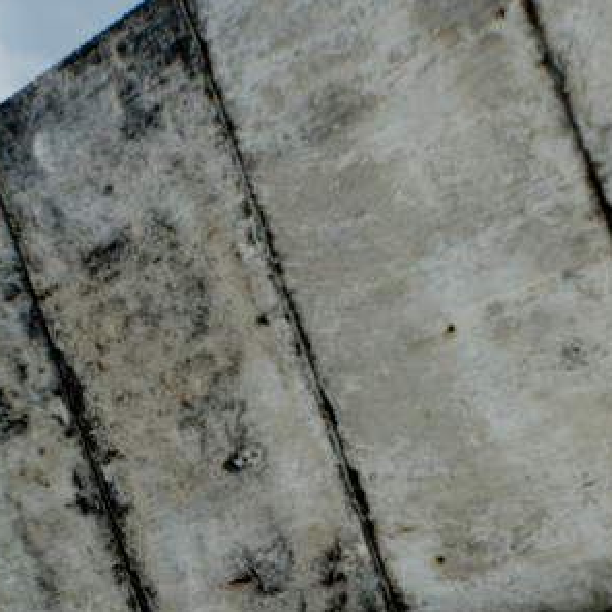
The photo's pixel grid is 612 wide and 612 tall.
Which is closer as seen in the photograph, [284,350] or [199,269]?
[284,350]

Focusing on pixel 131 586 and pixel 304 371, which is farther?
pixel 131 586

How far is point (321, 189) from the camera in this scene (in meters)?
2.71

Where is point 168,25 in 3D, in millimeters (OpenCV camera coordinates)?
(-543, -1115, 3058)

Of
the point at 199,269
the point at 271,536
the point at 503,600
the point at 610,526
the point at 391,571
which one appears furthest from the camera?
the point at 199,269

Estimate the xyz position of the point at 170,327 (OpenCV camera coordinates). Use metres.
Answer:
(-0.58, 0.11, 2.99)

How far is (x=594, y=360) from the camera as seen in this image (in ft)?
7.26

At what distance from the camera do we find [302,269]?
2725 millimetres

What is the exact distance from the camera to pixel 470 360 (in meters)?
2.40

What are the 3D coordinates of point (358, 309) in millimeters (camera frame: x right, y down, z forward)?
(214, 24, 2610)

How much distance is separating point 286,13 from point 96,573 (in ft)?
8.47

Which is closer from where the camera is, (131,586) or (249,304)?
(249,304)

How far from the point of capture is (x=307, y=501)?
2.66m

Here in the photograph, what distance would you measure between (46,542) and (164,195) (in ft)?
5.82

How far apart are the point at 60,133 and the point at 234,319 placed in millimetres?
1211

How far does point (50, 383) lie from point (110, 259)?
68 cm

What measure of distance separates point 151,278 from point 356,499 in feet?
4.33

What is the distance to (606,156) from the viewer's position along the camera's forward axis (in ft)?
7.40

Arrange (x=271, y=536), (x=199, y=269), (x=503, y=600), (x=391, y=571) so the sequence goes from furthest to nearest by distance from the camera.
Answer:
(x=199, y=269)
(x=271, y=536)
(x=391, y=571)
(x=503, y=600)

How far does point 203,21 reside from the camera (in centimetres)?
298

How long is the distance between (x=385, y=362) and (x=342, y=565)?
85 cm

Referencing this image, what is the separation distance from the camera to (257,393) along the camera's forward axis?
279 cm

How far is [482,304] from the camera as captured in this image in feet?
7.87
